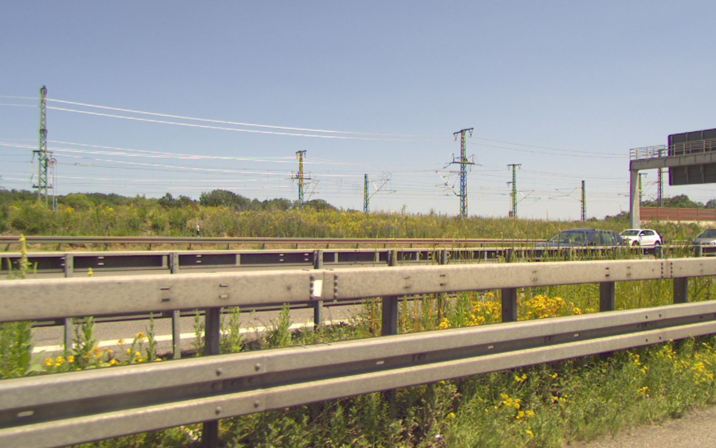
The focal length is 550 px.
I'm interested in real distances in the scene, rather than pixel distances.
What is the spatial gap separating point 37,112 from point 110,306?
45905mm

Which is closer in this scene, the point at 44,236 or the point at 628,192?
the point at 44,236

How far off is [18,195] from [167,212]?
9069 mm

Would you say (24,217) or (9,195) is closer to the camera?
(24,217)

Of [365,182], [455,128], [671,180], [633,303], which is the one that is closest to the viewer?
[633,303]

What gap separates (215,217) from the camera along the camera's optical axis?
1221 inches

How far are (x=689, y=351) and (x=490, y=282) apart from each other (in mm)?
2069

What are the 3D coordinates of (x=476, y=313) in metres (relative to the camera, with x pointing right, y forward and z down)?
(1.28, 6.11, 0.93)

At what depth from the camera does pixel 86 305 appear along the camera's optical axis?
2648 millimetres

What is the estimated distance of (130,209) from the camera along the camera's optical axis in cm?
3045

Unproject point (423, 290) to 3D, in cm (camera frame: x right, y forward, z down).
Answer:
(46, 400, 45)

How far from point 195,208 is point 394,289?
30.2 meters

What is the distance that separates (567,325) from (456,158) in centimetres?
6208

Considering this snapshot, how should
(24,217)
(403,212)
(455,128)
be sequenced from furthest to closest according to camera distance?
(455,128) → (403,212) → (24,217)

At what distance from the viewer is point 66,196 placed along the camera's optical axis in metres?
28.5

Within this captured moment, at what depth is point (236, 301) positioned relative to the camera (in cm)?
309

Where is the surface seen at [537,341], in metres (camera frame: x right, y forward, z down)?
(1.37, 4.36, 0.86)

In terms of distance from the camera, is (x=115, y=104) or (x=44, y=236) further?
(x=115, y=104)

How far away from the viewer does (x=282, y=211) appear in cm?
3571

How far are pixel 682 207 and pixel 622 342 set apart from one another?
254 feet

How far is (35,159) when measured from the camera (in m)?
41.0

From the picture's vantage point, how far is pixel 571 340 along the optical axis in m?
4.52

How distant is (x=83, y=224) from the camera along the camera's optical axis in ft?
90.5
